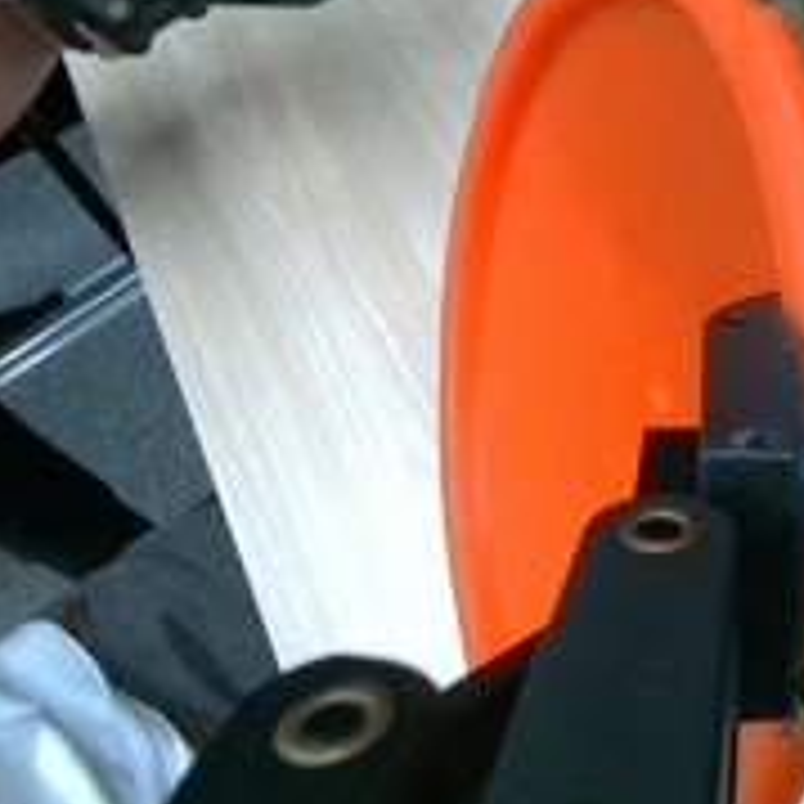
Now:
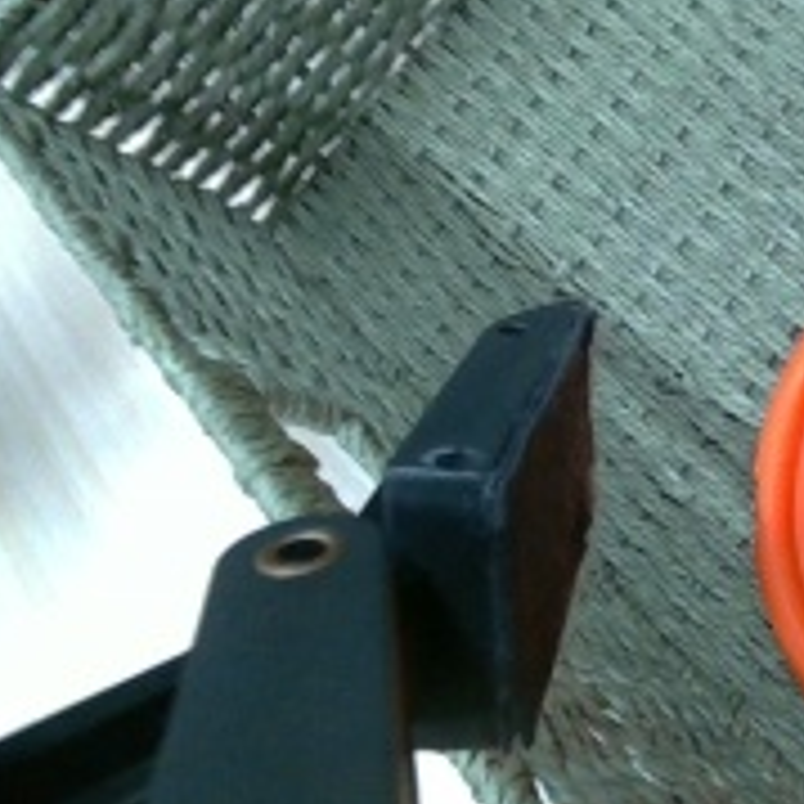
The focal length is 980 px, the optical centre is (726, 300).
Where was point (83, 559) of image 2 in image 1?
[420, 181]
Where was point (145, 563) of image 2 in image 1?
hidden
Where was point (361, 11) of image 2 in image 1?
out of view
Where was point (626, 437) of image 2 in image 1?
out of view
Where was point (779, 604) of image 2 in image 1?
out of view
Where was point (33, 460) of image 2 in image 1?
[376, 100]
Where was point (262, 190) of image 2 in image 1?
out of view
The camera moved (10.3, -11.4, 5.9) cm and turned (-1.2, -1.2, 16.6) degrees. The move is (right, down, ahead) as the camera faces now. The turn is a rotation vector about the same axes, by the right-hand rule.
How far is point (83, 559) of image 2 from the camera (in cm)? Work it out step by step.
Match in image 1: (420, 181)
Lens distortion: small
Corrected for the turn = (420, 181) rotated by (1.2, 1.2, -16.6) degrees = (418, 250)
Shift in x = 418 − 83 = 335 px
Pixels from centre = 418 − 726 = -308 px
Depth = (focal length × move right − pixels from centre × move ahead) ÷ shift = (980 × 10.3 − (-308) × 5.9) ÷ 335 = (10094 − (-1817.2)) ÷ 335 = 11911.2 ÷ 335 = 35.6 cm
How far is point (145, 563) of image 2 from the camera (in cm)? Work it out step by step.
Match in image 1: hidden, so can't triangulate
Depth ≈ 33.7 cm
